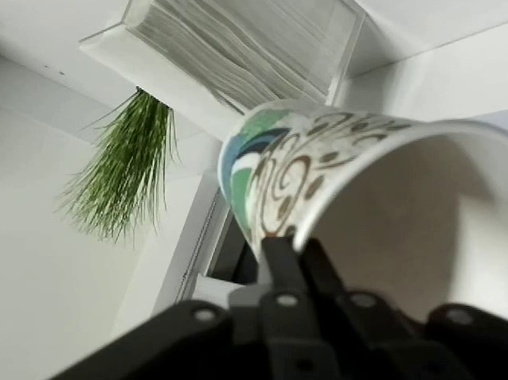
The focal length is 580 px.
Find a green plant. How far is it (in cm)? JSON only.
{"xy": [113, 194], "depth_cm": 90.5}
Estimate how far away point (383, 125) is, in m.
0.172
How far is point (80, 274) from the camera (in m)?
1.322
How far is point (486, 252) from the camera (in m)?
0.195
